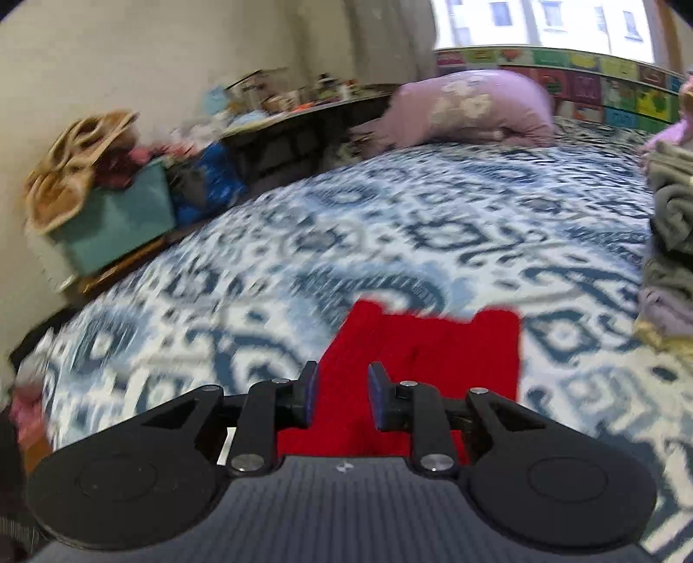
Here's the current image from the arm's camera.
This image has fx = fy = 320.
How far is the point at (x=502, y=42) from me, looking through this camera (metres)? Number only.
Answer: 1.029
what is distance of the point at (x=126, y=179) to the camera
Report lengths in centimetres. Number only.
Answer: 88.0
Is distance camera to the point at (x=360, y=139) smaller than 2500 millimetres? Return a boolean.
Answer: true
